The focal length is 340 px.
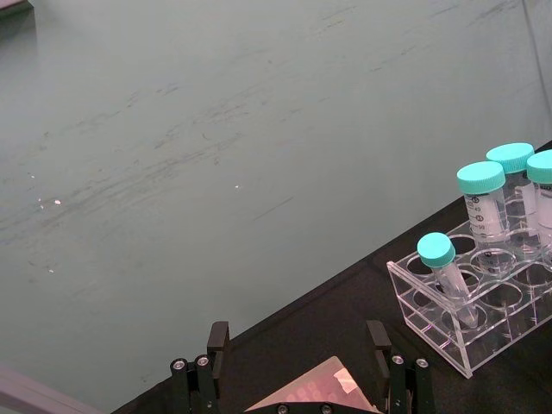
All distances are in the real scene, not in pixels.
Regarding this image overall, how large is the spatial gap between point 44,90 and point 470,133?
0.997 meters

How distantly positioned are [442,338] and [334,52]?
1.999 ft

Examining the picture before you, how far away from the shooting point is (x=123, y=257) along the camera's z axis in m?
0.683

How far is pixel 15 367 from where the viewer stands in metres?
0.652

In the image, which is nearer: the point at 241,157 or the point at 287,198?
the point at 241,157

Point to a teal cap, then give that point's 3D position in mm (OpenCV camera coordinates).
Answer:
[436,249], at (146, 44, 309)

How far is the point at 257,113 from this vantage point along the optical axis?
719mm

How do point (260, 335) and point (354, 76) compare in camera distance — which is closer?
point (260, 335)

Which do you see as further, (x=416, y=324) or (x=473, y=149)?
(x=473, y=149)

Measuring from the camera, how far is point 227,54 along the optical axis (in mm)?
674

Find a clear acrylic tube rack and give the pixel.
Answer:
[431,323]

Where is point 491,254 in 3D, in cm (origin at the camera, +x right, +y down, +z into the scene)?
(19.0, 4.6, 30.0)

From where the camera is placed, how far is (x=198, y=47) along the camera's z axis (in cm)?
65.4

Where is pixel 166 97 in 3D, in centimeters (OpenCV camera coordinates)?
(-21.4, -20.1, 65.5)

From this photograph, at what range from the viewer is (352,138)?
80.8 cm

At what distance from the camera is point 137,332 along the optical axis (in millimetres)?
720

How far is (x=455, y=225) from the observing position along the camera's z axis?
0.525 meters

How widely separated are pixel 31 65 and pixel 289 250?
0.616m

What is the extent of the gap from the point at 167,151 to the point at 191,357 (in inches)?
18.48
